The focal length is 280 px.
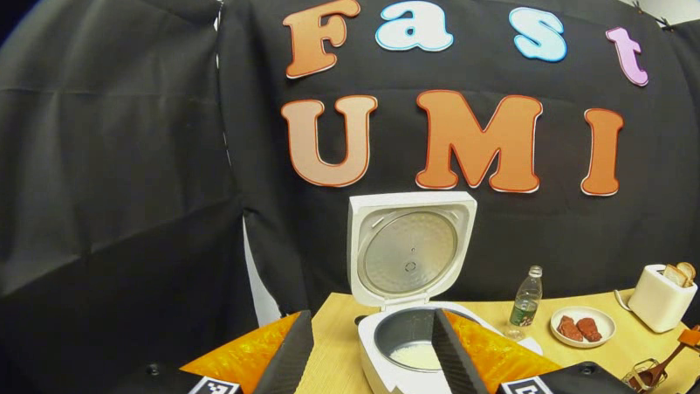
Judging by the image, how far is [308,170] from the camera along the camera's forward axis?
0.91m

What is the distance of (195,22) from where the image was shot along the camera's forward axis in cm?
73.3

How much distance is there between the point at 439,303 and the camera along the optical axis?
20.61 inches

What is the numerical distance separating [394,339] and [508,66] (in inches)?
33.71

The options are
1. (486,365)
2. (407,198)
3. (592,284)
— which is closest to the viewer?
(486,365)

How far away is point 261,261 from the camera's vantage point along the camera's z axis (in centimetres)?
103.5

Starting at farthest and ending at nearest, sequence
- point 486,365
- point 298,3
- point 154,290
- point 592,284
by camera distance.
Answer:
point 298,3 → point 592,284 → point 154,290 → point 486,365

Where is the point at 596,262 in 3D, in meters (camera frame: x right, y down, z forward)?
(0.832, 0.248, 0.646)

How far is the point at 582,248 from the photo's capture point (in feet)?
2.17

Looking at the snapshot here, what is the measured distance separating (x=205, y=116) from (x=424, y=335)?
3.169 ft

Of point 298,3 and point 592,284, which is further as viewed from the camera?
point 298,3

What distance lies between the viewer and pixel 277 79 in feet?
2.84

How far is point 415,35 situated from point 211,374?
3.024ft

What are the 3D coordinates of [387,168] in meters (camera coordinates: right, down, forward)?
(0.108, -0.096, 0.810)

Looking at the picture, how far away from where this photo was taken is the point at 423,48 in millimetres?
702

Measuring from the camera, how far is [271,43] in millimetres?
837

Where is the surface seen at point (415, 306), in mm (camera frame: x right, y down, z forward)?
(128, 249, 510)

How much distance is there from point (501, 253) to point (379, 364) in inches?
23.08

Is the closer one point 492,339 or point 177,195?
point 492,339

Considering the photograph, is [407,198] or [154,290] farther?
[154,290]

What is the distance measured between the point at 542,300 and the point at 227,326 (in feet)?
3.65

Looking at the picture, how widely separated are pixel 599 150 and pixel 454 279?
656 mm

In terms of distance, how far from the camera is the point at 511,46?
0.62 meters
